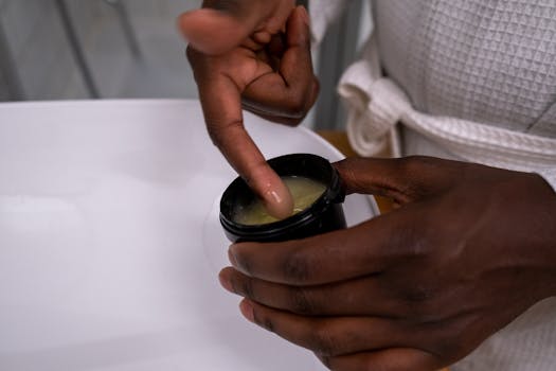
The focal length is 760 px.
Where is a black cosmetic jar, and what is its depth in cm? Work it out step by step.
Pixel: (297, 222)
Edges: (220, 223), (343, 188)
Apparent size = √((343 - 220)² + (223 - 188)²) = 128 px
Physical size ≈ 6.7 cm
Distance = focal length × physical size / apparent size = 760 × 6.7 / 128 = 39.8 cm
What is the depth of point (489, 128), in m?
0.470
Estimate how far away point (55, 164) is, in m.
0.530
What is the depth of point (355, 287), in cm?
36.1
